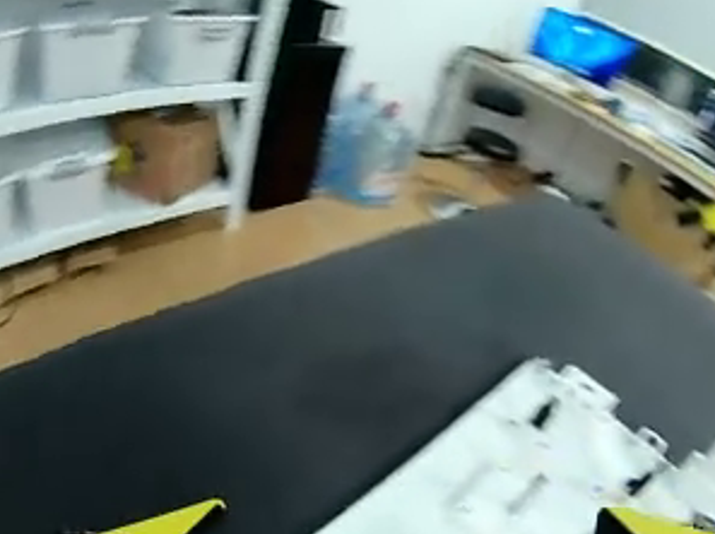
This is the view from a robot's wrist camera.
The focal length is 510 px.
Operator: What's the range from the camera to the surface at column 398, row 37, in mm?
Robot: That's 2269 mm.
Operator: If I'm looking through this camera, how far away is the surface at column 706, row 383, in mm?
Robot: It's roughly 503 mm from the lens.
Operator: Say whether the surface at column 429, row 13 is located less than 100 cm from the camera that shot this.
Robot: No
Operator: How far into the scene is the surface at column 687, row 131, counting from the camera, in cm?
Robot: I'd say 241.2 cm.
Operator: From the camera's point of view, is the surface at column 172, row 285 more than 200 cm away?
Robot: No
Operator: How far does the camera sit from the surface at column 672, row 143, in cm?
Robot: Estimated at 221.5 cm.
